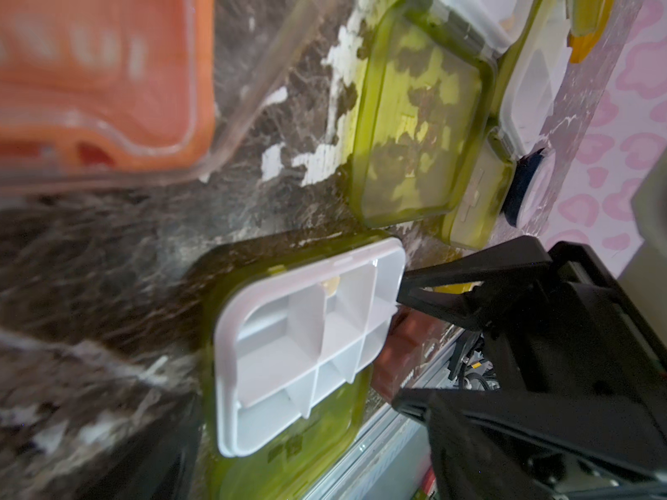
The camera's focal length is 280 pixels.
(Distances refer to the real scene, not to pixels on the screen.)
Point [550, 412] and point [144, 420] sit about 137 mm from each other.
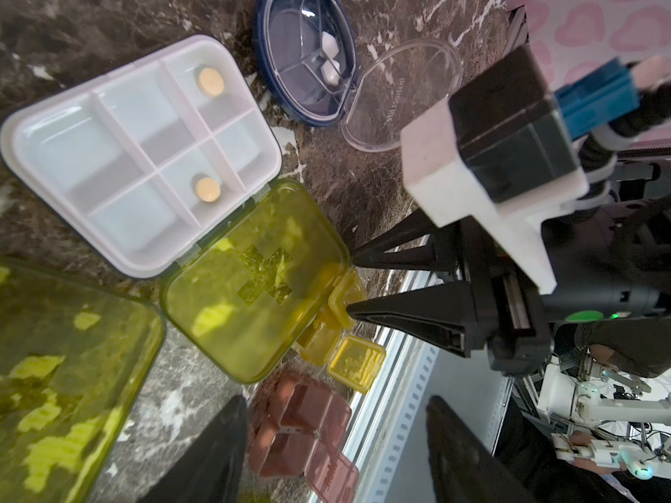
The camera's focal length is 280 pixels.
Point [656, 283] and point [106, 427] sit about 255 mm from each other.
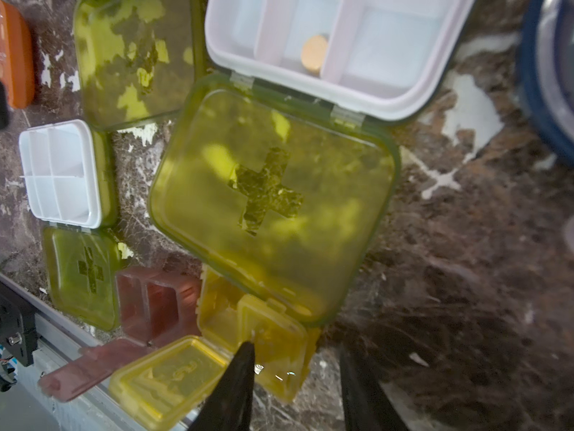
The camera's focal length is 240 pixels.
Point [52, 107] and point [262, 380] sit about 246 mm from each other.
